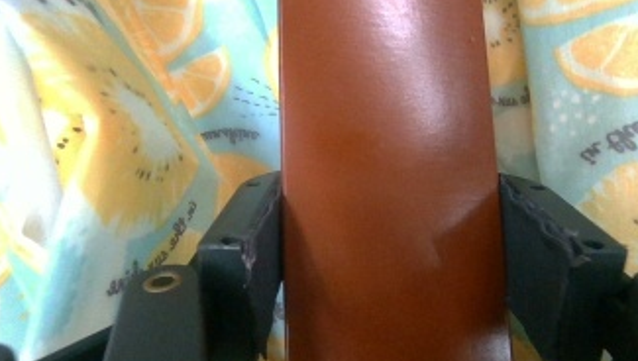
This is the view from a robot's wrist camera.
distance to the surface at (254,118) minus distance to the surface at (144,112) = 6.1 centimeters
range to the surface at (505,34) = 14.6 centimeters
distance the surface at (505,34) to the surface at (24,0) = 13.6 centimeters
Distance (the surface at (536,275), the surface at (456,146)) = 3.0 centimeters
